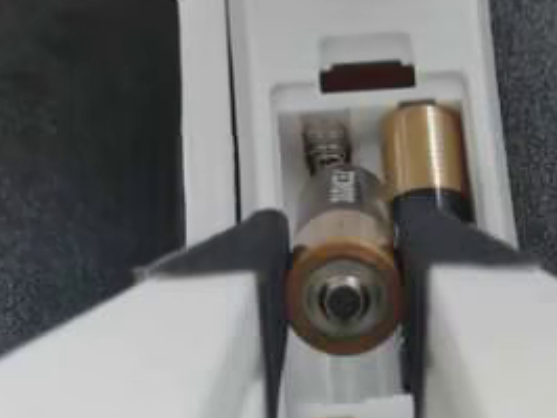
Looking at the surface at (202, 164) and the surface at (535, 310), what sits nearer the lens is the surface at (535, 310).
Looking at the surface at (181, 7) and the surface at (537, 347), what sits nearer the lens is the surface at (537, 347).
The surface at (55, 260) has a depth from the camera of 23.5 cm.
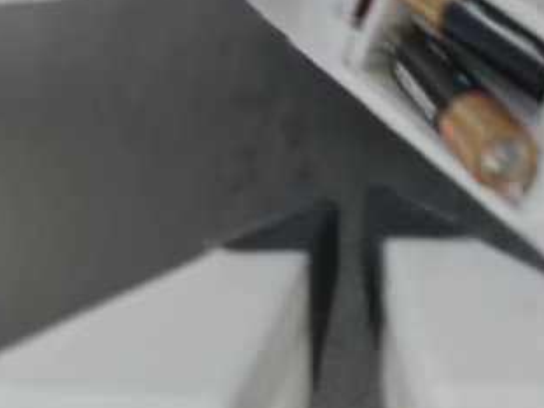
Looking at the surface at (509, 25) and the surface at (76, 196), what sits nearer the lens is the surface at (509, 25).
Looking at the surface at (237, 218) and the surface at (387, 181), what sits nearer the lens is the surface at (387, 181).
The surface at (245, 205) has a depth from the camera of 32.8 cm.
